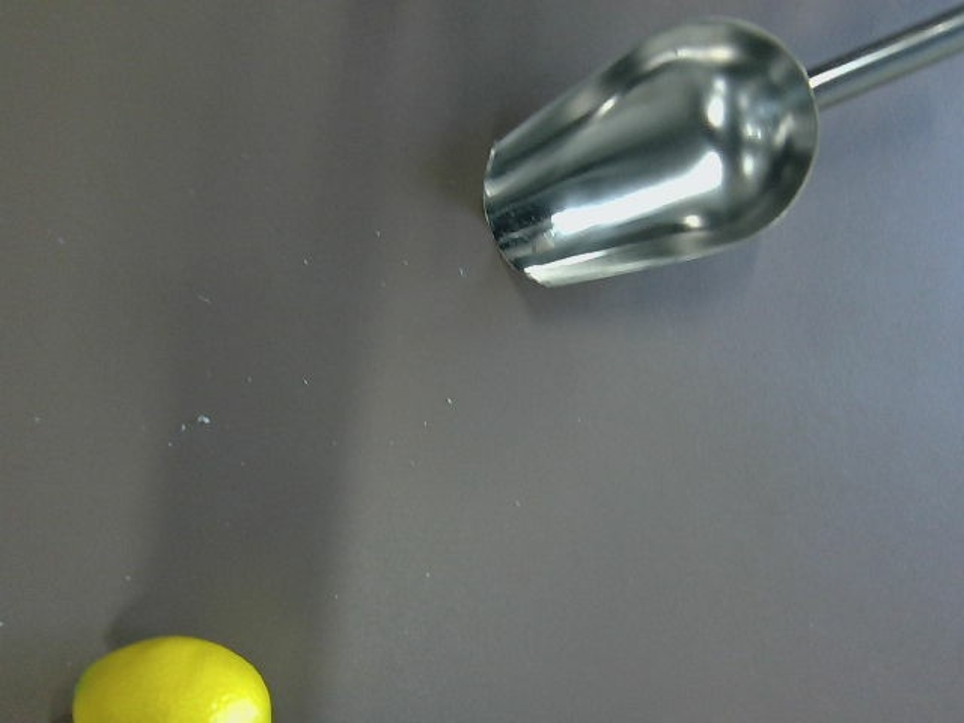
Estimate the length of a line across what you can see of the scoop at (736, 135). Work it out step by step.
Real size ≈ 9.4 cm
Endpoints: (669, 31), (784, 211)
Size in the image = √((784 − 669)² + (211 − 31)²) = 214 px
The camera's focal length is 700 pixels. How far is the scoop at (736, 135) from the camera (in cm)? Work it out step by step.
Distance from the camera = focal length × real size ÷ size in the image = 700 × 9.4 ÷ 214 = 30.7 cm
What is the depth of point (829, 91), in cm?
30.0
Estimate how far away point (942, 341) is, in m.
0.35
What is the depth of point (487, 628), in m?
0.35
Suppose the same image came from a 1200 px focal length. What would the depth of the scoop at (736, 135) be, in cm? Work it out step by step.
Distance from the camera = focal length × real size ÷ size in the image = 1200 × 9.4 ÷ 214 = 52.7 cm
